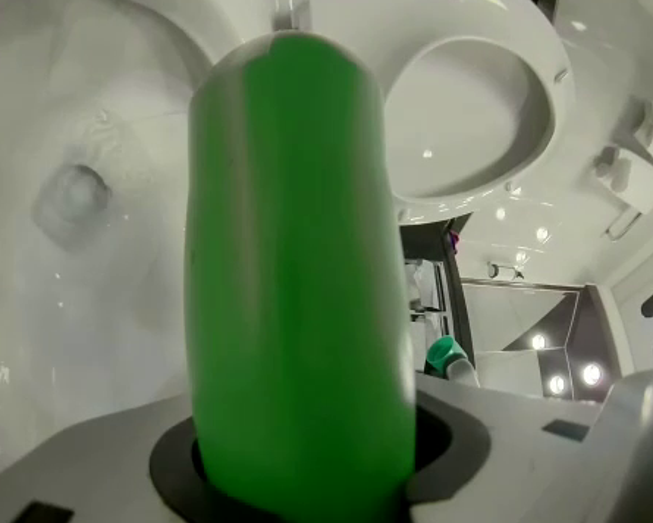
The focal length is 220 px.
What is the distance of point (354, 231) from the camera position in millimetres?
57

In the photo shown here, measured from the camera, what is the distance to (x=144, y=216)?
22.7 centimetres

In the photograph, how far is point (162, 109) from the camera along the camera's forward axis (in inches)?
6.28

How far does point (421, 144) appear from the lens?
0.281m

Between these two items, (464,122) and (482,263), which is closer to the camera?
(464,122)

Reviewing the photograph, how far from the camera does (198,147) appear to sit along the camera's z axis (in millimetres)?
63

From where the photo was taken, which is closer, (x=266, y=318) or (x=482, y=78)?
(x=266, y=318)

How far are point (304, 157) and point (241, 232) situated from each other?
0.083 feet

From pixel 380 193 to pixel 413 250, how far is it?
592 mm

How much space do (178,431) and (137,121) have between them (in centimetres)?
26.9

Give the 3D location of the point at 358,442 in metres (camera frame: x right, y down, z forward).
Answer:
(0.009, 0.047, 0.048)

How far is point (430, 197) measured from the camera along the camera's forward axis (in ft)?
1.015

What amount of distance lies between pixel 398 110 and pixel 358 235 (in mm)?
275

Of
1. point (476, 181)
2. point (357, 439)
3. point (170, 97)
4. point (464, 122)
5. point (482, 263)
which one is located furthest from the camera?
point (482, 263)

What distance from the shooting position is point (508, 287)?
36.87 inches

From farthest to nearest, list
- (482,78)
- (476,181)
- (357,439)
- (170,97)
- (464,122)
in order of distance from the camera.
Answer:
1. (476,181)
2. (464,122)
3. (482,78)
4. (170,97)
5. (357,439)

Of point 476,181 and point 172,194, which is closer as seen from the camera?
point 172,194

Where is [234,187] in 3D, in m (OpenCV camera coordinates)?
(-0.025, -0.020, 0.055)

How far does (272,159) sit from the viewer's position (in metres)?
0.053

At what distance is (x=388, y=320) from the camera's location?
0.058 metres

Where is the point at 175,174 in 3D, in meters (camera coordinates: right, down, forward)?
(-0.197, -0.114, 0.240)

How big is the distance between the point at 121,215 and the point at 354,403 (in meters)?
0.311

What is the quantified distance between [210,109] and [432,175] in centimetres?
33.1
